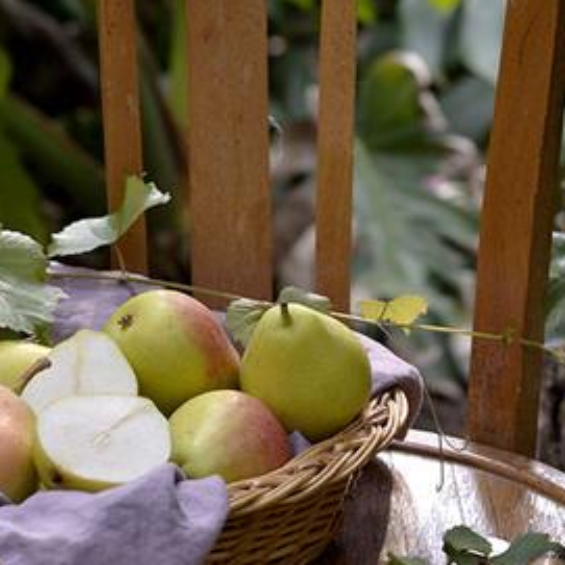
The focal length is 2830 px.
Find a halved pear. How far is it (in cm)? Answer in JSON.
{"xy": [99, 440], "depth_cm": 159.8}
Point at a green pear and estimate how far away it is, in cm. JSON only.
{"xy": [307, 370], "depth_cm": 165.8}
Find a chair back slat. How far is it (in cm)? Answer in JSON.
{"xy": [518, 213], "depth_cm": 190.8}
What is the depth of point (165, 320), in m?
1.689
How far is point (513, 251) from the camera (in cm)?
191.4
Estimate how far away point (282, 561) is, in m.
1.655
